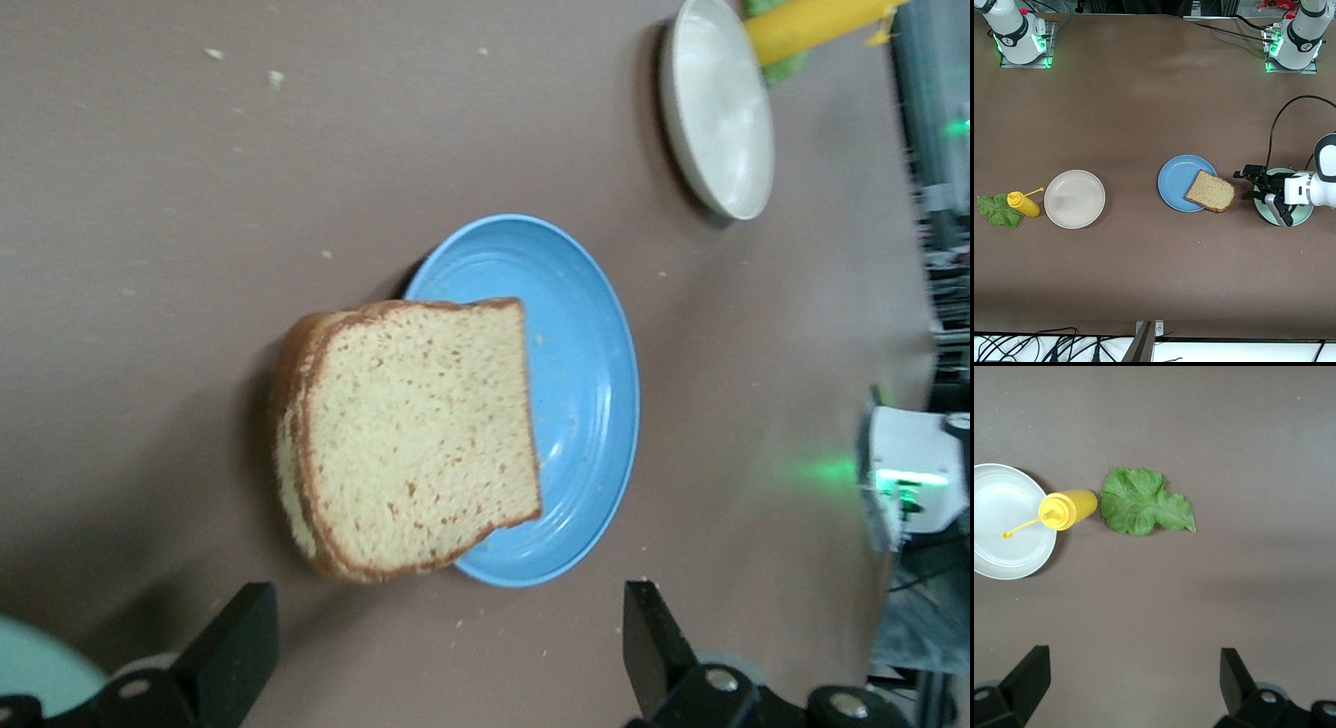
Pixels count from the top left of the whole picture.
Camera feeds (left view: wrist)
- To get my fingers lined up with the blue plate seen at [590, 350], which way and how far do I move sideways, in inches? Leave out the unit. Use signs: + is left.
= -3
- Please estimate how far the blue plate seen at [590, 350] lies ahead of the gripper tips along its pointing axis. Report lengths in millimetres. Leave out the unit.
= 225
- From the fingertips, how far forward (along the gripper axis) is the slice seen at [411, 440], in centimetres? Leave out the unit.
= 6
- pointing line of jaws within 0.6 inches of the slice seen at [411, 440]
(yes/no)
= no
